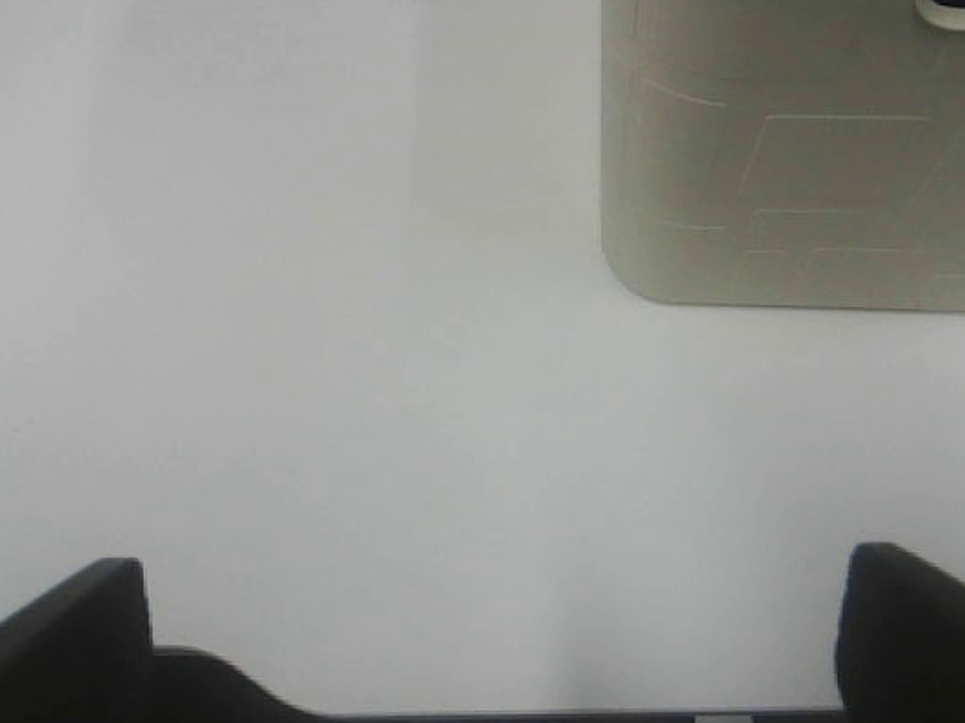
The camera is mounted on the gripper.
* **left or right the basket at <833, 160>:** Right.
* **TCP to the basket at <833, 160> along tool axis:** 0.148 meters.
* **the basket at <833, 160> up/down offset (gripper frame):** 0.040 meters up.
